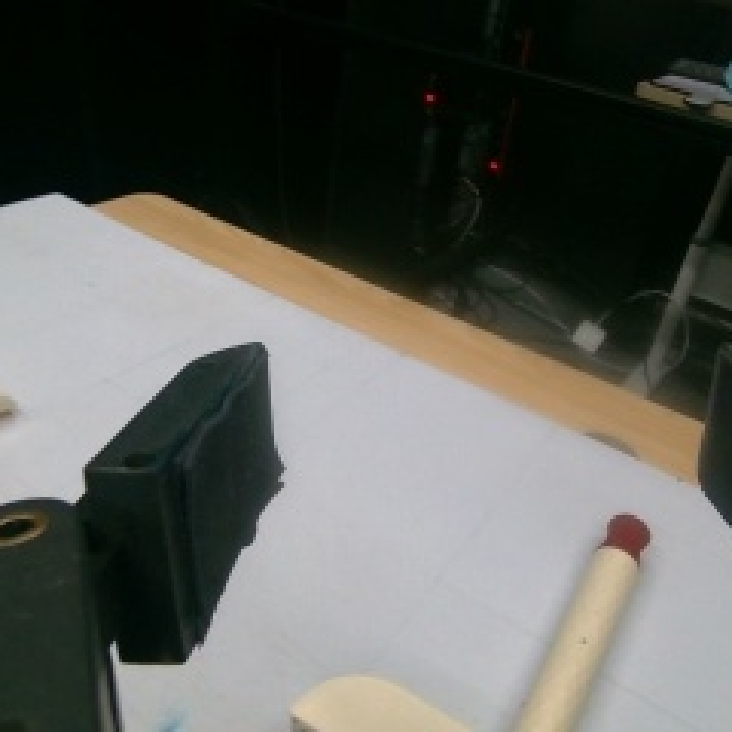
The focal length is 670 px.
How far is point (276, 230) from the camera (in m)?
1.642
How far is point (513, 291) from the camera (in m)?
2.017
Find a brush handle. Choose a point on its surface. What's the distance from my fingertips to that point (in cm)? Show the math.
Where the fingertips would meet: pixel (487, 404), depth ≈ 11.2 cm
Brush handle: pixel (556, 703), depth ≈ 25.5 cm
Ahead = object depth - fingertip depth = 25.5 - 11.2 = 14.3 cm
Right of the fingertips ≈ 3.8 cm
Down from the fingertips ≈ 12.4 cm
Straight-line distance = sqrt(ahead^2 + right^2 + down^2) = sqrt(14.3^2 + 3.8^2 + 12.4^2) = 19.3 cm
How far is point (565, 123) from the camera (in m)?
1.774
